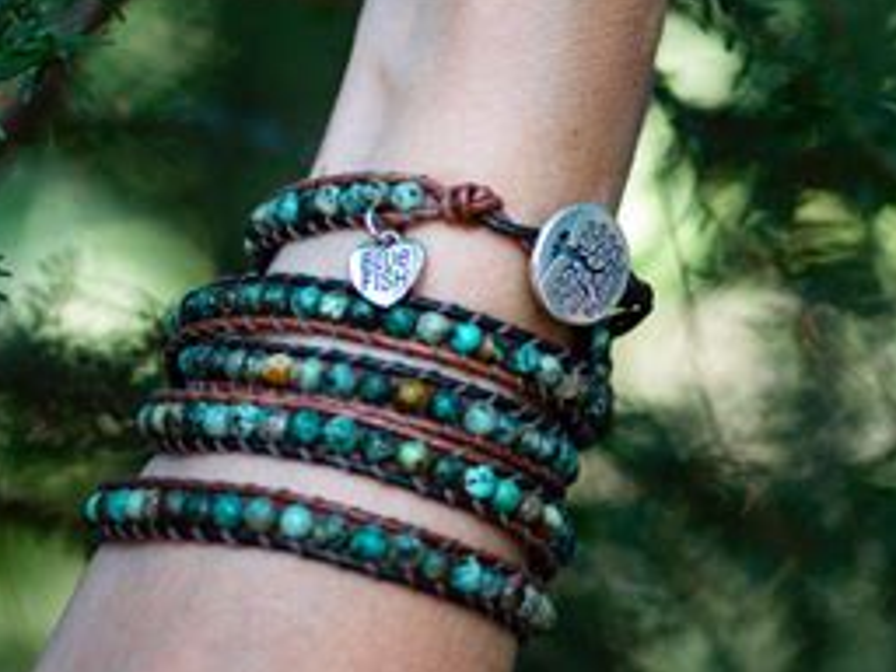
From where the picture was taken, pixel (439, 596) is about 554 millimeters away.
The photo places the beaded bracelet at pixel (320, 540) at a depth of 551 millimeters.
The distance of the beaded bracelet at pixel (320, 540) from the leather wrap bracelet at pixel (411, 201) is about 54 millimeters.
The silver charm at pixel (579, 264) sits 584 millimeters from the camera.
